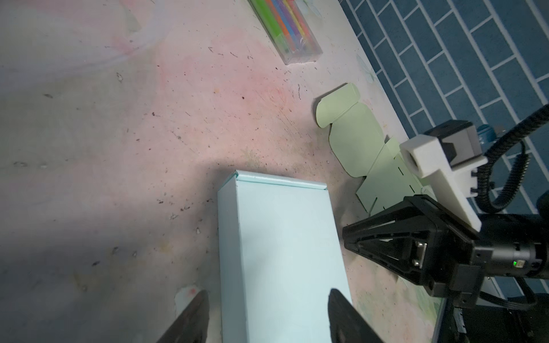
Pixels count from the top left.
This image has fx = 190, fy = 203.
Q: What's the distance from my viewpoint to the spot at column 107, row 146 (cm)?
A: I'd estimate 14.2 cm.
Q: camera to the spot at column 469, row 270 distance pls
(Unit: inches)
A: About 6.4 in from the camera.
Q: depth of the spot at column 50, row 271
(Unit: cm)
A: It's 10.8 cm away.
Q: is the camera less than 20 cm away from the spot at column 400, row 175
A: nope
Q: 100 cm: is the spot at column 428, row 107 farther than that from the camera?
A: nope
